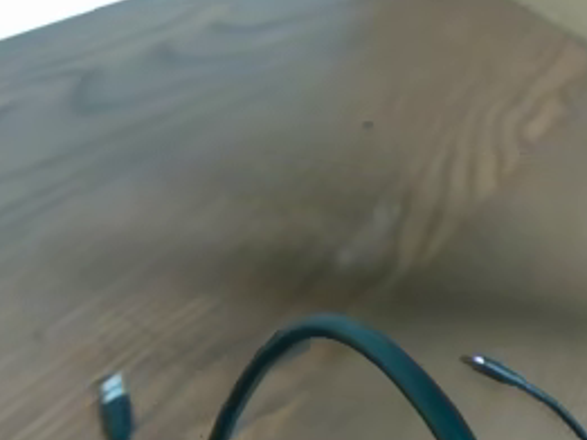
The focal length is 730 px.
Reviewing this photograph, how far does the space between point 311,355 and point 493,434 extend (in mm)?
117

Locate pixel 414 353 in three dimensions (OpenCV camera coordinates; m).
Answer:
(0.075, 0.083, 0.444)

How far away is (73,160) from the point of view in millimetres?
500

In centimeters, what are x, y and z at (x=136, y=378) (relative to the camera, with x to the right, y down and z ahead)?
(-8.1, 8.3, 39.1)

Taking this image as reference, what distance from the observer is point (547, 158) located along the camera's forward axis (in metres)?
0.646

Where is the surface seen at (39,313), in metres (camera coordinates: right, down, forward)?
(-0.134, 0.051, 0.408)

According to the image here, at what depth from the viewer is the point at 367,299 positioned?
46.8cm

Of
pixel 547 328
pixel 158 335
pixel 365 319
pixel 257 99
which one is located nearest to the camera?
pixel 158 335

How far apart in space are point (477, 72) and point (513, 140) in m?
0.106

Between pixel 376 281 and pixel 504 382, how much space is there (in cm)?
10.6

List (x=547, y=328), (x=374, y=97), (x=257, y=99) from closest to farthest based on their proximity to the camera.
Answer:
(x=547, y=328) → (x=257, y=99) → (x=374, y=97)

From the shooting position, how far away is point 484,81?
718mm

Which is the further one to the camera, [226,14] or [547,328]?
[226,14]

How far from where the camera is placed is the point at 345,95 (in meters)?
0.637

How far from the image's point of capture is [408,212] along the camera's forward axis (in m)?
0.542

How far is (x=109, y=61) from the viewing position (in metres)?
0.588

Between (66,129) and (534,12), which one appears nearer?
(66,129)

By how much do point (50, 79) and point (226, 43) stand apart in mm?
157

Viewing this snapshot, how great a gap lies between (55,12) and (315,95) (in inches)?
8.35

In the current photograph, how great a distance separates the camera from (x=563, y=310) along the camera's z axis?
50.3 cm

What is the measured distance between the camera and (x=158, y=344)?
1.345 ft

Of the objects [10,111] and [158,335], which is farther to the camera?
[10,111]

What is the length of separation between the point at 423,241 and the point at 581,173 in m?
0.213
